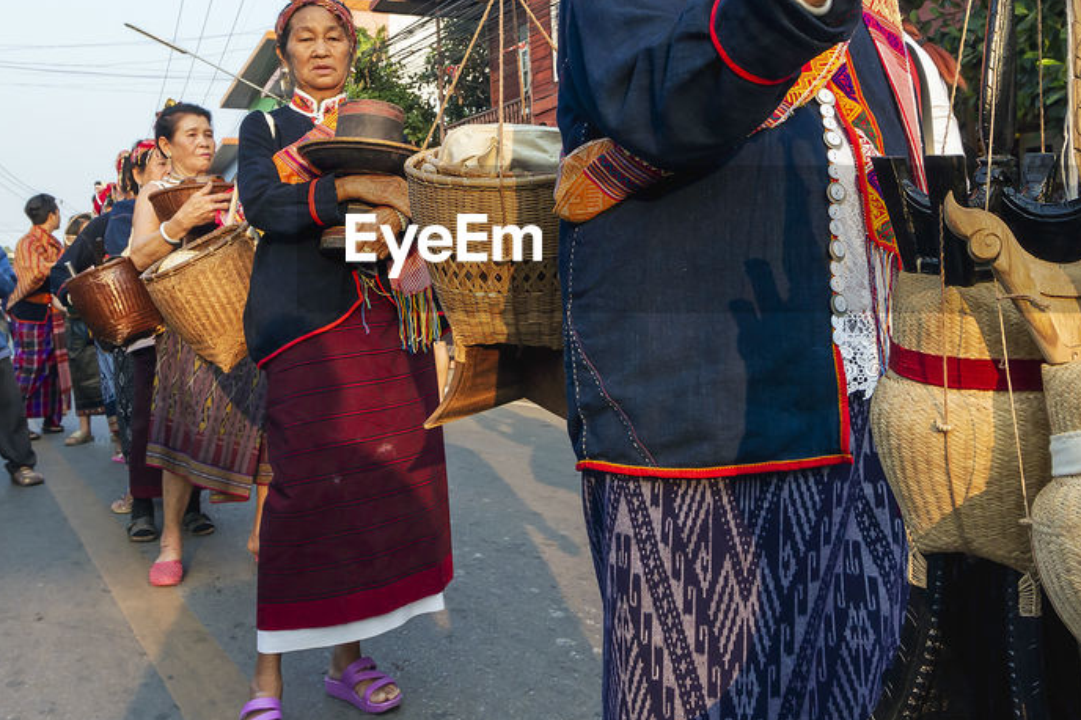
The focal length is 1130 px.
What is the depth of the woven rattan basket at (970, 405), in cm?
102.1
